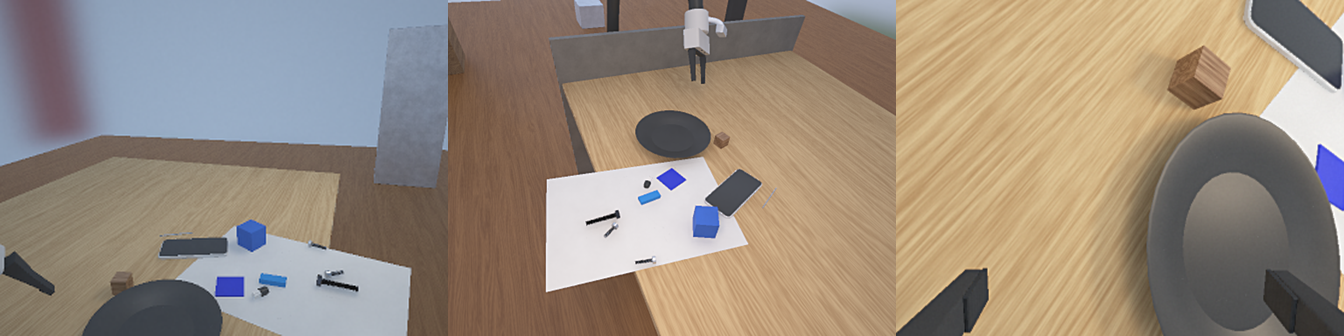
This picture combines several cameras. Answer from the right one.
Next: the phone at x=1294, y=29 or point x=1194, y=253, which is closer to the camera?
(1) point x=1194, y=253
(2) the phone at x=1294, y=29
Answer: (1)
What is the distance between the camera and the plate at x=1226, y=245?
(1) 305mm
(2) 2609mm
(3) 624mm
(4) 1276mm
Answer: (1)
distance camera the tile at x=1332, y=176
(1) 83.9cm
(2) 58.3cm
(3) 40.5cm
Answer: (3)
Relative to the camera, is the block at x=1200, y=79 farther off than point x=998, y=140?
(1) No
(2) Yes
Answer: (2)
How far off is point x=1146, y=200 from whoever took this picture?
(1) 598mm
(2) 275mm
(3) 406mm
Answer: (2)
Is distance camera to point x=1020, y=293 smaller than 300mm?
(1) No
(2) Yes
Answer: (2)
